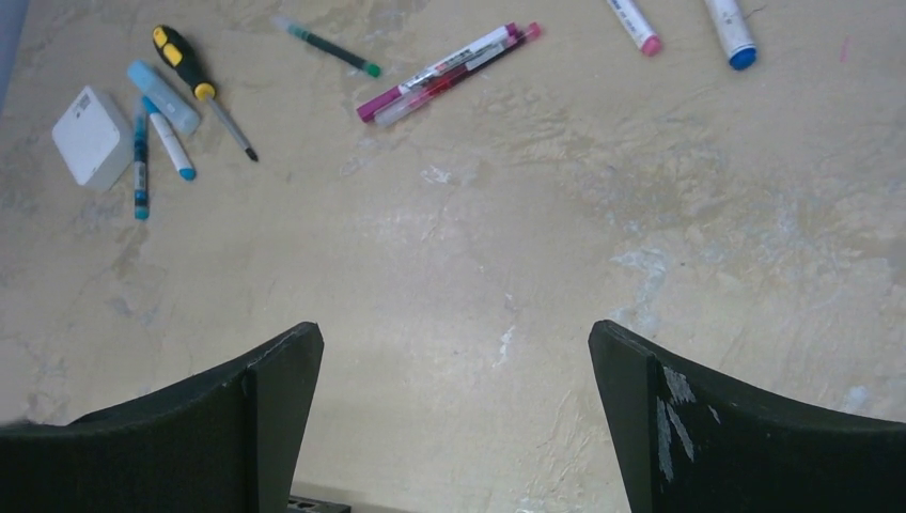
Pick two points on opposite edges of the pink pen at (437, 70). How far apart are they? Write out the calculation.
Real size ≈ 13.6 cm
Edges: (360, 116), (515, 26)
Size in pixels = √((515 − 360)² + (116 − 26)²) = 179 px
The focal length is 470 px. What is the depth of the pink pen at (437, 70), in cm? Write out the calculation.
Distance = focal length × real size ÷ size in pixels = 470 × 13.6 ÷ 179 = 35.7 cm
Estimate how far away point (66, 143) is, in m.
0.484
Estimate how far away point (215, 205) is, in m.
0.422
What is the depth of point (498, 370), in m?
0.304
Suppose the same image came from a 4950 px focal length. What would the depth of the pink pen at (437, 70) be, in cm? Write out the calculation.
Distance = focal length × real size ÷ size in pixels = 4950 × 13.6 ÷ 179 = 376.1 cm
